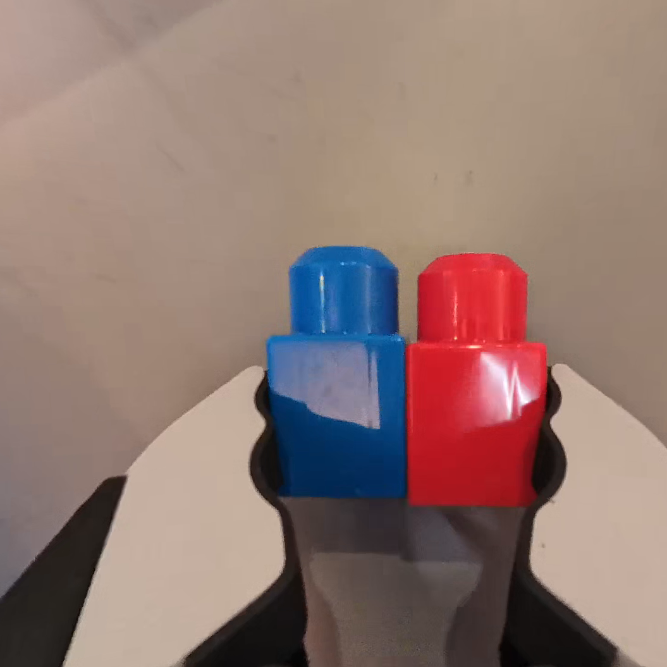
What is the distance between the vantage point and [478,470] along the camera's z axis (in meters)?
0.11

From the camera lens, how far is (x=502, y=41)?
19.4 centimetres

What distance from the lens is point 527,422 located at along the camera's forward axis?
0.11 m

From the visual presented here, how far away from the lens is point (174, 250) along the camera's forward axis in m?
0.19

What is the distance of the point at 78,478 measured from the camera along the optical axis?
0.17 meters

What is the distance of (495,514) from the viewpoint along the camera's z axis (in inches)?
5.98

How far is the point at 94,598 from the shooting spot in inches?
2.74

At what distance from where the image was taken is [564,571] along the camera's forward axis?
63mm

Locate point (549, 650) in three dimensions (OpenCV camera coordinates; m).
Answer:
(0.030, 0.044, 0.060)

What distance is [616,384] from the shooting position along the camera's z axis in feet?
0.52
